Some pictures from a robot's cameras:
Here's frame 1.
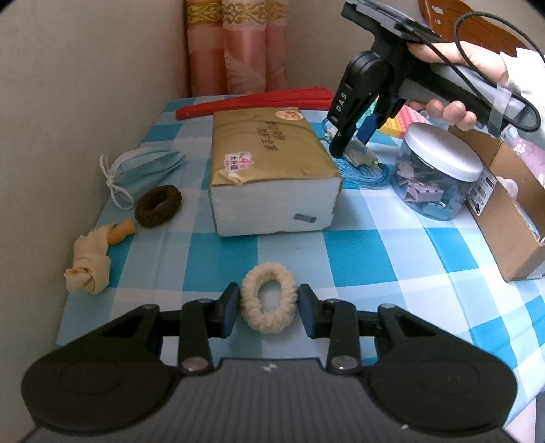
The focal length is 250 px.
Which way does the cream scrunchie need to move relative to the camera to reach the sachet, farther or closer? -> Farther
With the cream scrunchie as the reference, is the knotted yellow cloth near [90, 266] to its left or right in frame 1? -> Left
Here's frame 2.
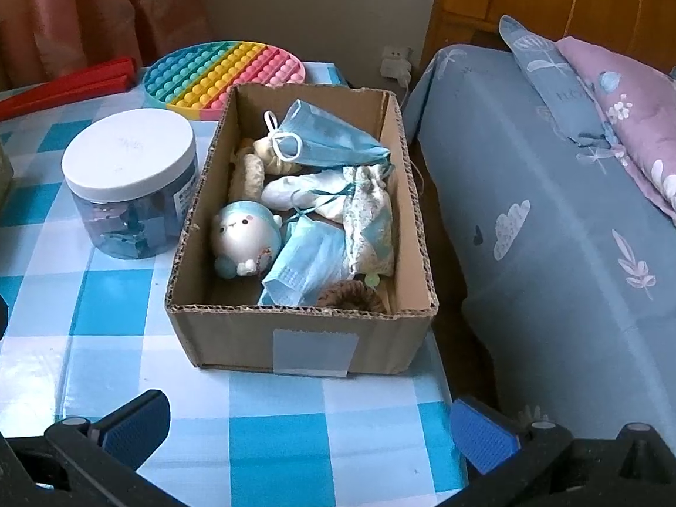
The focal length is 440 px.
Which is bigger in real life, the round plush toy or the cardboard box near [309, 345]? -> The cardboard box
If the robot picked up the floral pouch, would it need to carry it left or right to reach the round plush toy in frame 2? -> Left
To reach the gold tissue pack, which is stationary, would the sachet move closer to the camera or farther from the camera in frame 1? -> Closer
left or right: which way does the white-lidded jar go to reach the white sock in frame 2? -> Right
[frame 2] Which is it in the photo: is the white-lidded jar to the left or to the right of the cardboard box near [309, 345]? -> Left
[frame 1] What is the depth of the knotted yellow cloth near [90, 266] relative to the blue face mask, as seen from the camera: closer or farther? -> Closer
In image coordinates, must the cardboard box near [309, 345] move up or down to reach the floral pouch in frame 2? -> Up
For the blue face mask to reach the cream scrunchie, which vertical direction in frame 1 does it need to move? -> Down
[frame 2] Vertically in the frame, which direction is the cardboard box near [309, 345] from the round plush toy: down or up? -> Down
